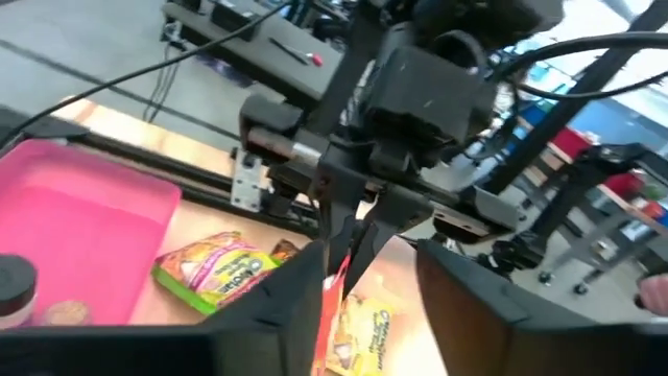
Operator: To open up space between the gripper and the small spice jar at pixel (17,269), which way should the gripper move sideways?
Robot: right
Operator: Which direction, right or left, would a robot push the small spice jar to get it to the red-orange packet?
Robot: right
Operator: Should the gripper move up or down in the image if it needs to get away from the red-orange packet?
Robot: up
